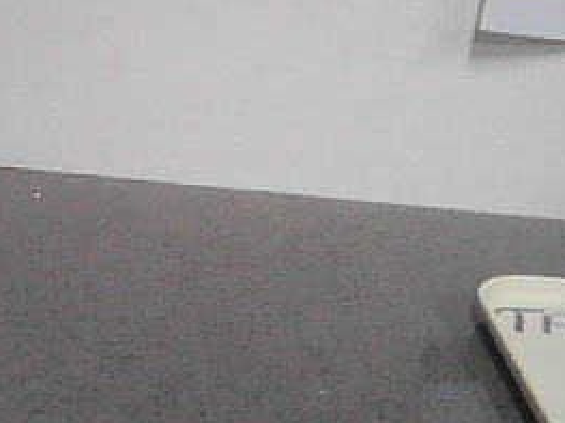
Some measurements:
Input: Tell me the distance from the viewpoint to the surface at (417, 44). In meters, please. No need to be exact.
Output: 0.67m
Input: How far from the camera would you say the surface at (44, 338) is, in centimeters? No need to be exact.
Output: 44cm
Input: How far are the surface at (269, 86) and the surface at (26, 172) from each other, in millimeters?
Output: 162mm
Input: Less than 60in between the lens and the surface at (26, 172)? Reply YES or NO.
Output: YES
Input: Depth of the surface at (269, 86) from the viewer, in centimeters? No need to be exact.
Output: 68cm
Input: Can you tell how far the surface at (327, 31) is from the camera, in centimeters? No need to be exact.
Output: 67cm
